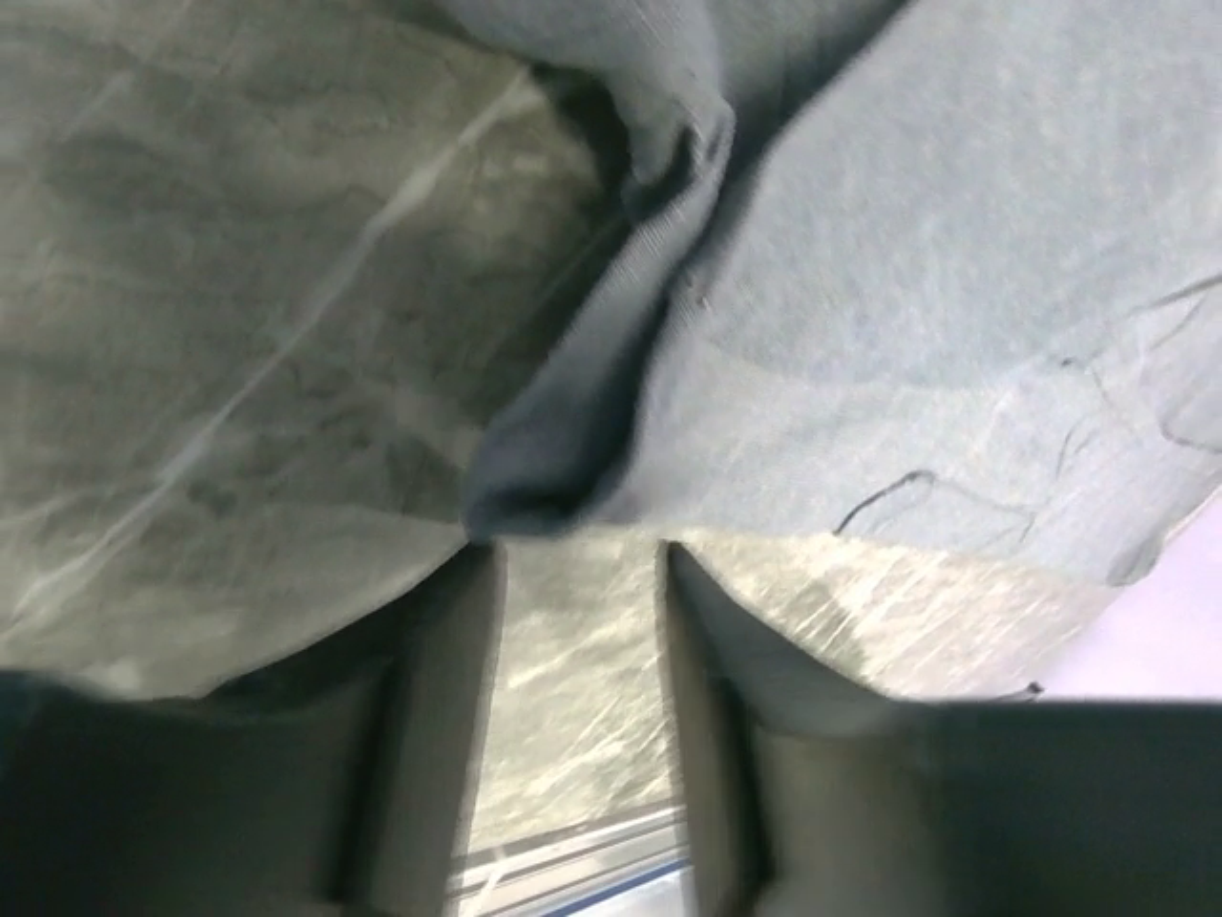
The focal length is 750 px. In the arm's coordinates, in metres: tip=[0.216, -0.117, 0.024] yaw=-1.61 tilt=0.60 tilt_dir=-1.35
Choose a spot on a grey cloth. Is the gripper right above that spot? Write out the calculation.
Grey cloth: pixel (905, 306)
Spot straight below the gripper: (537, 500)
Error right in the picture: about 0.080 m
Error up in the picture: about 0.032 m
Picture right, in the arm's axes = (cos(yaw), sin(yaw)) = (cos(-1.61), sin(-1.61)) = (-0.039, -0.999)
Picture up, in the arm's axes = (-sin(yaw), cos(yaw)) = (0.999, -0.039)
Move = error right * picture right + error up * picture up = 0.080 * (-0.039, -0.999) + 0.032 * (0.999, -0.039) = (0.029, -0.081) m
Target = tip + move = (0.216, -0.117) + (0.029, -0.081) = (0.245, -0.198) m
Distance to move = sqrt(0.029^2 + (-0.081)^2) = 0.086 m
Lined up (within 0.02 m)? 0.086 >= 0.02, so no
